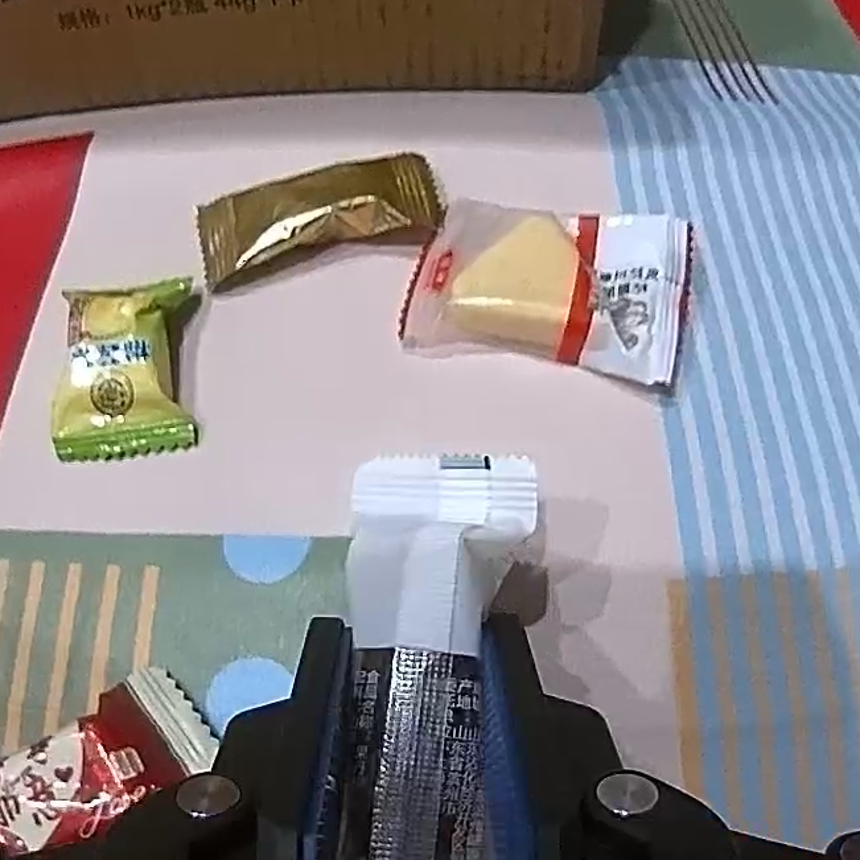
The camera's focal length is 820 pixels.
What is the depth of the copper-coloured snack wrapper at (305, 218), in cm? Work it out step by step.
Real span ≈ 5.8 cm
Endpoints: (201, 246), (435, 185)
Apparent span = √((435 - 201)² + (246 - 185)²) = 242 px
Depth = focal length × real span / apparent span = 820 × 5.8 / 242 = 19.7 cm
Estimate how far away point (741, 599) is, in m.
0.141
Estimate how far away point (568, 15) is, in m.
0.193
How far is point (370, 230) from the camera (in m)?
0.185
